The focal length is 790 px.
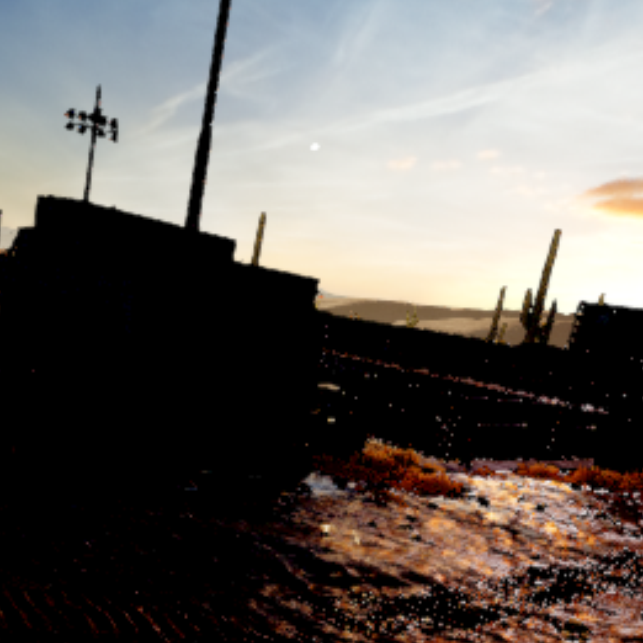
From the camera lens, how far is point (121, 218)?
13116mm

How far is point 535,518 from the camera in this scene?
38.4 feet

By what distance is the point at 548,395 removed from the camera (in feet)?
140

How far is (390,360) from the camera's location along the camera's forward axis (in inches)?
1938

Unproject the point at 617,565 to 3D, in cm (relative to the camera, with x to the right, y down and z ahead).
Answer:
(342, 289, 942)

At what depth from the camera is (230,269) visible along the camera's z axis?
41.4 ft

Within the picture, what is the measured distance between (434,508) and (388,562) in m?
3.62

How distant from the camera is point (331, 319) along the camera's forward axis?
5273cm

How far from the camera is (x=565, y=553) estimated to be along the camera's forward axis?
1011 cm

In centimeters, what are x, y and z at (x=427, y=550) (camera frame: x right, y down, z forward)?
(115, 252, 856)

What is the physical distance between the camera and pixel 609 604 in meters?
7.90

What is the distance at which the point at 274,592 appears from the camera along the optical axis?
637 centimetres

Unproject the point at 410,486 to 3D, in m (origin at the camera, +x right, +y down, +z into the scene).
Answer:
(1.28, 2.47, 11.69)
